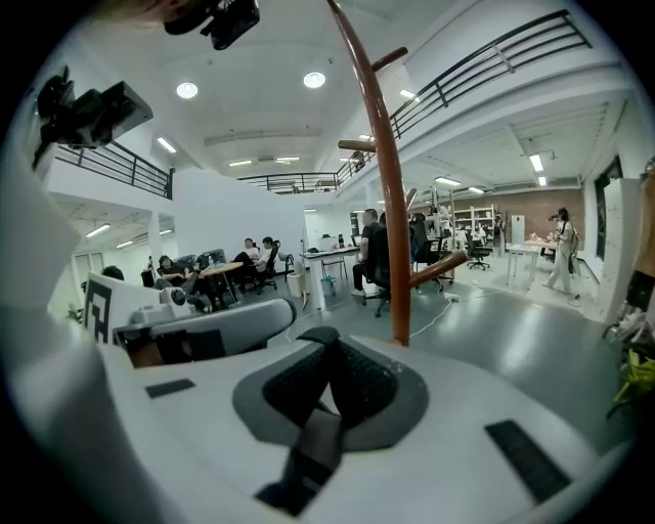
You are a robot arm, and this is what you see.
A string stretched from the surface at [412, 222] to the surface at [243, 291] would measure 3.74 metres.
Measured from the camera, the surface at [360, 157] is 4.63 metres away.
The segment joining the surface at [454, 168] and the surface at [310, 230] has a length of 4.55 metres.
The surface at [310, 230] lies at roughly 4.91 metres from the camera.
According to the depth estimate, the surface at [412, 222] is 2.36 metres from the camera.
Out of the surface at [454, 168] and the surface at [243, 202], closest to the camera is the surface at [454, 168].
